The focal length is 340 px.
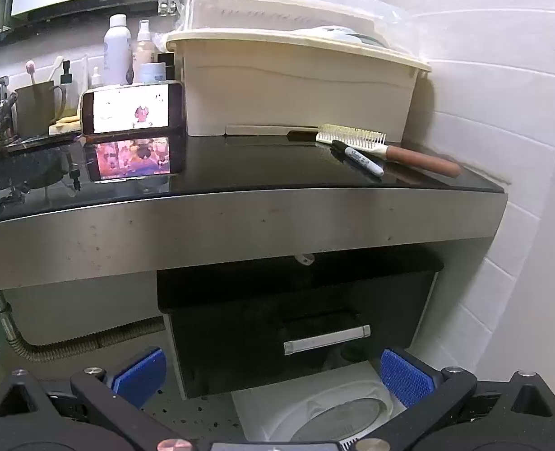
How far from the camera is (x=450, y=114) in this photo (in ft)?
1.647

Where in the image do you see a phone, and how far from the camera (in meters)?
[133, 109], 0.476 meters

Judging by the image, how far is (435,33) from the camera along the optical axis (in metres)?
0.494

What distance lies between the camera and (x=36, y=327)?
581 millimetres

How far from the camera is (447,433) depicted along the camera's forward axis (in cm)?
5.6

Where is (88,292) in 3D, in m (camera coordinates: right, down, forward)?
(-0.467, 0.152, 0.720)

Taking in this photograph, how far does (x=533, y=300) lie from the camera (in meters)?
0.362

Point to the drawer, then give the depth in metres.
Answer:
[298, 322], 0.467 metres

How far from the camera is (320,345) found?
1.525ft

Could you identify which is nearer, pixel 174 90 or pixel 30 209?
pixel 30 209

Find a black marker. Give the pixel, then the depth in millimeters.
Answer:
(359,159), 383 millimeters

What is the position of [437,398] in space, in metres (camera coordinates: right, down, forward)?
(0.043, 0.044, 0.073)

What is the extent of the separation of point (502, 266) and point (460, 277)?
0.096m

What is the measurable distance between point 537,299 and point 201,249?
44.1cm

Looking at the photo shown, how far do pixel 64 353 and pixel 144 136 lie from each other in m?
0.499

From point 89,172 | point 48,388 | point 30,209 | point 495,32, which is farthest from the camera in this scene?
point 495,32

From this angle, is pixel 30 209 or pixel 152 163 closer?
pixel 30 209

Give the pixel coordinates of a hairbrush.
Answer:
(388, 151)

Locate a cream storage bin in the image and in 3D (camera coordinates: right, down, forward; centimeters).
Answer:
(298,82), at (3.1, -21.3, 46.5)

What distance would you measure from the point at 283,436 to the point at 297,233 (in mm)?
457

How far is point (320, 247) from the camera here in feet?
1.112

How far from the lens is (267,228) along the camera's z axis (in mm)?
308

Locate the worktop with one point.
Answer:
(229, 226)
